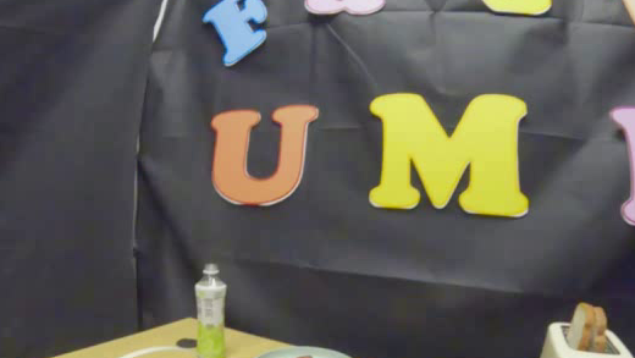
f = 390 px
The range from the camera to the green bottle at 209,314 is 677mm.
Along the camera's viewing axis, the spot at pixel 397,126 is 919mm out.
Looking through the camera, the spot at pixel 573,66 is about 777mm away.
